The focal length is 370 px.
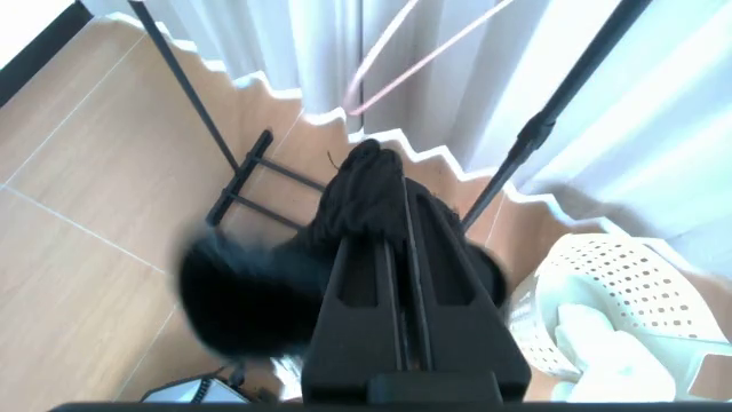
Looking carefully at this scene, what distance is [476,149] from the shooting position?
3.818ft

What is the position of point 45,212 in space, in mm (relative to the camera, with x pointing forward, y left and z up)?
(1277, 1107, -21)

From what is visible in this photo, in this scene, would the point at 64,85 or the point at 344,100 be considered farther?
the point at 64,85

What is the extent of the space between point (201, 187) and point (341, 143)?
52.7cm

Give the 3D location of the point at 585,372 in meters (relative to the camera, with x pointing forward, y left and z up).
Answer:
(0.790, -0.476, -0.358)

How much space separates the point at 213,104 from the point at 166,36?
16.13 inches

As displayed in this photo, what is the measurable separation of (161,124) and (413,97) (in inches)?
38.40

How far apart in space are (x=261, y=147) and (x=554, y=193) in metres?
1.037

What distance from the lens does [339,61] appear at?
1.133 metres

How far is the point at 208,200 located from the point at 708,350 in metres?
1.450

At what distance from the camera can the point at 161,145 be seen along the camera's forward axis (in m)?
1.388

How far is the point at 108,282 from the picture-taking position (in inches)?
46.94

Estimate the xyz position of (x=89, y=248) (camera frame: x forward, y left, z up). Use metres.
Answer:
(1.233, 0.917, -0.143)

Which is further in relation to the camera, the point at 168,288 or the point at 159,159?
the point at 159,159

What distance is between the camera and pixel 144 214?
1284 millimetres

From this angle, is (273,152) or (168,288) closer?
(168,288)

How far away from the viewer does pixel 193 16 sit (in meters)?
1.268

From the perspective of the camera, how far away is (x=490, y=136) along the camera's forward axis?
1.089 metres

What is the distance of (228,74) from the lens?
1464 mm

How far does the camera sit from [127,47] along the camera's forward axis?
1564 mm

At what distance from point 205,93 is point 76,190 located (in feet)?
1.907
